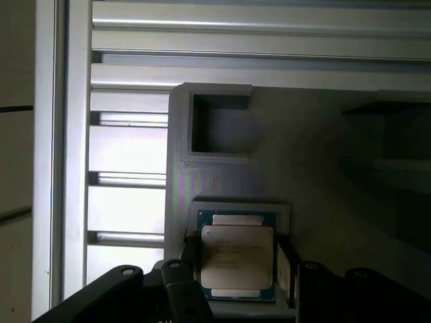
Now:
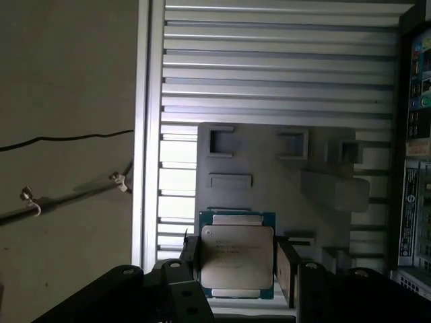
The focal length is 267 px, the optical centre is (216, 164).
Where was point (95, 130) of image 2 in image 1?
hidden
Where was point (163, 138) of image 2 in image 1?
[97, 123]
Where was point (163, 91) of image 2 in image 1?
[96, 19]
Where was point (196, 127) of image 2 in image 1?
[166, 96]
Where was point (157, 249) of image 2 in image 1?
out of view
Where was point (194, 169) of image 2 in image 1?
[162, 186]
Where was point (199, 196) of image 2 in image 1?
[172, 246]
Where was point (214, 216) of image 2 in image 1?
moved
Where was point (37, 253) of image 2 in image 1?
[0, 274]
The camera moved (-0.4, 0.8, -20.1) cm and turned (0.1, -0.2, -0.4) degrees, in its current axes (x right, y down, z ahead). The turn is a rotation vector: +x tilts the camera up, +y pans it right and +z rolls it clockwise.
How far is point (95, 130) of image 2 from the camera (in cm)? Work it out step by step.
Match in image 1: hidden, so can't triangulate
Depth by eye ≈ 120.5 cm
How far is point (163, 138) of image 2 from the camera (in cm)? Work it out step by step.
Match in image 1: (97, 123)
Lens distortion: small
Without the rotation = (97, 123) rotated by (-0.1, 0.2, 0.4) degrees = (98, 123)
Disparity in x = 98 - 163 = -65 px
Pixels from centre = 98 - 216 = -118 px
Depth = (focal length × move right - pixels from centre × move ahead) / disparity = (267 × (-0.4) - (-118) × (-20.1)) / (-65) = (-106.8 - 2371.8) / (-65) = -2478.6 / (-65) = 38.1 cm
